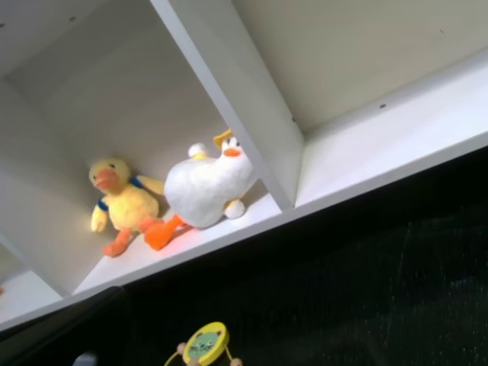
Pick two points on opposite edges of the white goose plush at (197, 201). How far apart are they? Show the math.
Physical size ≈ 7.5 cm
Endpoints: (181, 163), (208, 226)
Apparent size = √((208 − 181)² + (226 − 163)²) = 69 px
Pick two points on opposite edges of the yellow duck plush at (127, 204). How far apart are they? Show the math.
Physical size ≈ 11.5 cm
Endpoints: (125, 163), (129, 243)
Apparent size = √((129 − 125)² + (243 − 163)²) = 80 px
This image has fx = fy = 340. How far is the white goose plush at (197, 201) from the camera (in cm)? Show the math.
Distance from the camera = focal length × physical size / apparent size = 340 × 7.5 / 69 = 37.0 cm
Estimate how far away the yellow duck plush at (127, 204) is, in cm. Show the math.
Distance from the camera = focal length × physical size / apparent size = 340 × 11.5 / 80 = 48.9 cm
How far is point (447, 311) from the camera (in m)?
0.263
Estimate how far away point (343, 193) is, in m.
0.311
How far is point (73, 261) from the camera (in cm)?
44.7
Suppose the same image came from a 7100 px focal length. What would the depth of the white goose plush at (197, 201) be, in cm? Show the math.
Distance from the camera = focal length × physical size / apparent size = 7100 × 7.5 / 69 = 771.7 cm
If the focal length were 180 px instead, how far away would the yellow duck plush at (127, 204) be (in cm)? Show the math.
Distance from the camera = focal length × physical size / apparent size = 180 × 11.5 / 80 = 25.9 cm
